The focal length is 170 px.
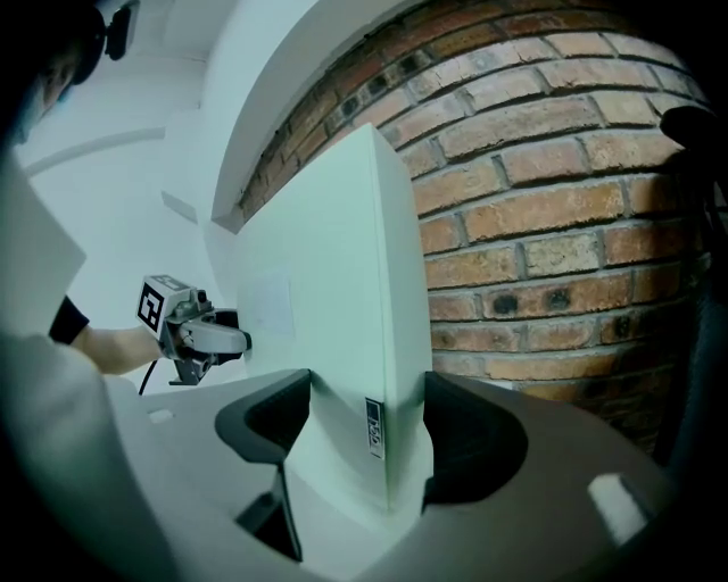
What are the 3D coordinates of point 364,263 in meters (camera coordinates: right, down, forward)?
(-0.001, -0.010, 0.073)

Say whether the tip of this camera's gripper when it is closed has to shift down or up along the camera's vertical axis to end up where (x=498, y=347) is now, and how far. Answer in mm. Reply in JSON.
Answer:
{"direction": "down", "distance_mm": 42}

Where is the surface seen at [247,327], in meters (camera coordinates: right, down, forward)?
(-0.118, 0.040, 0.146)

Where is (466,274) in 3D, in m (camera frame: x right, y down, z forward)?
(0.144, -0.018, 0.229)

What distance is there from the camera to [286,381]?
0.070 meters

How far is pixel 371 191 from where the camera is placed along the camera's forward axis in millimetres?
71

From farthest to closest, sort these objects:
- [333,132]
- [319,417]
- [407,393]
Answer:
[333,132] → [319,417] → [407,393]

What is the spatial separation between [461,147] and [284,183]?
447mm

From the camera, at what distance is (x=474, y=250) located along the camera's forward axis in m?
0.213

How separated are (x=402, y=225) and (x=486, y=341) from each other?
10.11 inches

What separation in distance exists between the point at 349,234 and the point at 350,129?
32.7 centimetres

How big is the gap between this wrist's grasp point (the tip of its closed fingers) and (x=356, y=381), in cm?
3.2

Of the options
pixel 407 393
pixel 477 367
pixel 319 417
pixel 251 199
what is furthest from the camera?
pixel 251 199

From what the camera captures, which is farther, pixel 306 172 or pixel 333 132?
pixel 333 132

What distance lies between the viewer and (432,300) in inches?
10.82

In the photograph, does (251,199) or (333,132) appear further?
(251,199)

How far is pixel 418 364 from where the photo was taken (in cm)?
8.4

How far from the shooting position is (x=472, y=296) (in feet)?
0.763

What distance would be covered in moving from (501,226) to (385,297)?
21.6cm

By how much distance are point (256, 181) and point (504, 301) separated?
0.800m

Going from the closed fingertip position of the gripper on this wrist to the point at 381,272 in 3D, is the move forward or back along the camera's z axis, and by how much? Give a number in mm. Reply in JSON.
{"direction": "back", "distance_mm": 38}

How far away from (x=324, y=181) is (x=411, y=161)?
0.207 metres

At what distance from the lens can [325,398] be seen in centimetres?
9.1

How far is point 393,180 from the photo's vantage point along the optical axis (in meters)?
0.084

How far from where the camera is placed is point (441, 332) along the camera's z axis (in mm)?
281

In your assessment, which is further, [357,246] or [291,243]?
[291,243]

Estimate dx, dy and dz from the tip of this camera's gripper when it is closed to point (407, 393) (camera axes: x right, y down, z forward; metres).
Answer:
(0.026, -0.002, -0.034)
